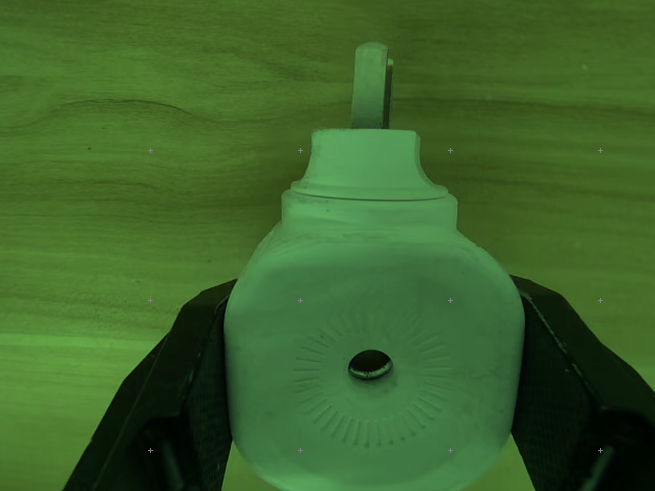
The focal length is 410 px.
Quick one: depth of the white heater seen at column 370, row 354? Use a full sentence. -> In camera coordinates, the white heater seen at column 370, row 354 has a depth of 3.2 in.
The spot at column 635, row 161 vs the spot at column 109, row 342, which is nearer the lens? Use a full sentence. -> In this photo, of the spot at column 635, row 161 and the spot at column 109, row 342, the one closer to the camera is the spot at column 635, row 161.
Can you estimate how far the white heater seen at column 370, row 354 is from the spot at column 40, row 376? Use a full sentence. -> In the real scene, the spot at column 40, row 376 and the white heater seen at column 370, row 354 are separated by 5.0 in, point to point.
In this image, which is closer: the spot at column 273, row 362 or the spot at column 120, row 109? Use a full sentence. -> Of the two, the spot at column 273, row 362 and the spot at column 120, row 109, the one nearest the camera is the spot at column 273, row 362.
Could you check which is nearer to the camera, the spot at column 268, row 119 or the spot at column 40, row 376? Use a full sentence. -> Between the spot at column 40, row 376 and the spot at column 268, row 119, the nearer to the camera turns out to be the spot at column 268, row 119.
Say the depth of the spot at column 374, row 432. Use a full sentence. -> The range from the camera to the spot at column 374, row 432 is 3.1 in.
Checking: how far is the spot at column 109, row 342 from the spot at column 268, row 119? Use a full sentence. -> The real-world distance between the spot at column 109, row 342 and the spot at column 268, row 119 is approximately 3.6 in.
